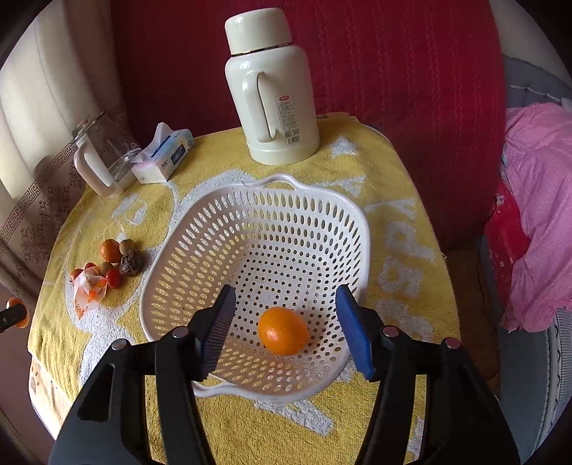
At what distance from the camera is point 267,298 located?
0.677 feet

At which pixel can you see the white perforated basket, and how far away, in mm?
(250, 222), 228 mm

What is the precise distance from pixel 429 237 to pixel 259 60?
29.9 cm

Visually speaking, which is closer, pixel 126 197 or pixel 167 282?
pixel 167 282

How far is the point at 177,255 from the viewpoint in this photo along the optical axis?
187 mm

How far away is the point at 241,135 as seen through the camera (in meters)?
0.414

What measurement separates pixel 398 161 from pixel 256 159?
0.237 meters

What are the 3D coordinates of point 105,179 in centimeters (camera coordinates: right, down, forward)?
(-37.0, -11.5, 33.8)

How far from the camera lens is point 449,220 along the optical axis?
805 millimetres

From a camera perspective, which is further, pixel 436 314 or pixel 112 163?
pixel 112 163

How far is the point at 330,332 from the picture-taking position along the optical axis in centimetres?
17.0

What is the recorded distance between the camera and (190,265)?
20.0cm

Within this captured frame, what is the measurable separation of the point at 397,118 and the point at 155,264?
0.824 meters

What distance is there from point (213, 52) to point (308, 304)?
0.902 meters

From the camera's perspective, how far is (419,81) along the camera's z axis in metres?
0.521

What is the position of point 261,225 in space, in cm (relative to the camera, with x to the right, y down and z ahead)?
(-2.3, -1.0, 22.9)

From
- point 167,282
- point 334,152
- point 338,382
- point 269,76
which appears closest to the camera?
point 338,382

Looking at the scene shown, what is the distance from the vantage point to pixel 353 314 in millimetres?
90
